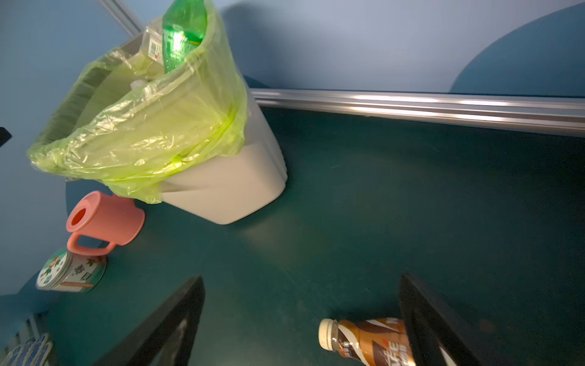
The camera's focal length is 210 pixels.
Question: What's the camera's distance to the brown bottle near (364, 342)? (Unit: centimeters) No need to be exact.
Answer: Its depth is about 24 cm.

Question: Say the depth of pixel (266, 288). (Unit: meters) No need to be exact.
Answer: I'd estimate 0.36 m.

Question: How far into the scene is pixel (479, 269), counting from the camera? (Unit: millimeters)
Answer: 276 mm from the camera.

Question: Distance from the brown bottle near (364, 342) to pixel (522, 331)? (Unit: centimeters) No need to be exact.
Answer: Around 18 cm.

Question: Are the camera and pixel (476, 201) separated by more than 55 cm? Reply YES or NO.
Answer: NO

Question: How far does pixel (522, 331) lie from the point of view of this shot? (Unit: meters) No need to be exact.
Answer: About 0.24 m.

